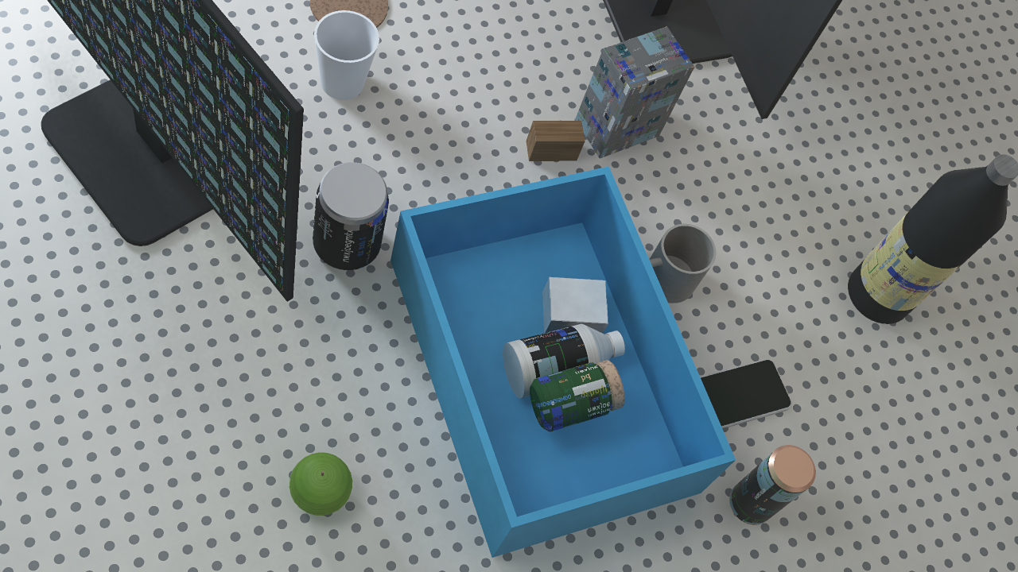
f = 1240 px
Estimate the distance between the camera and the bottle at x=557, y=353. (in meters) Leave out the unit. 1.41
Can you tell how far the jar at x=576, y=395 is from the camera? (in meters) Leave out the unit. 1.36
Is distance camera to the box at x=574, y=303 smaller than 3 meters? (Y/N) Y.
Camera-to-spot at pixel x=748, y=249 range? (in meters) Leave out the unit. 1.60
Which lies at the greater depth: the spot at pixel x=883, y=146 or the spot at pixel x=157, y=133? spot at pixel x=883, y=146
